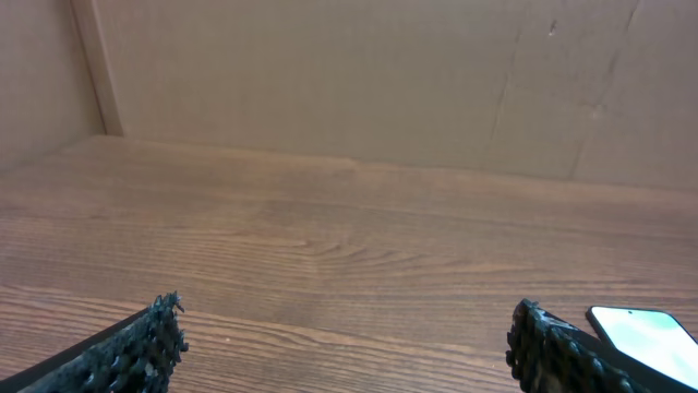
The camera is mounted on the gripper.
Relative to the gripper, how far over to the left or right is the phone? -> Right 25.5 cm.
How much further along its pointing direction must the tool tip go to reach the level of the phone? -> About 15.1 cm.
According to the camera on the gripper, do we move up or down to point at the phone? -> Down.
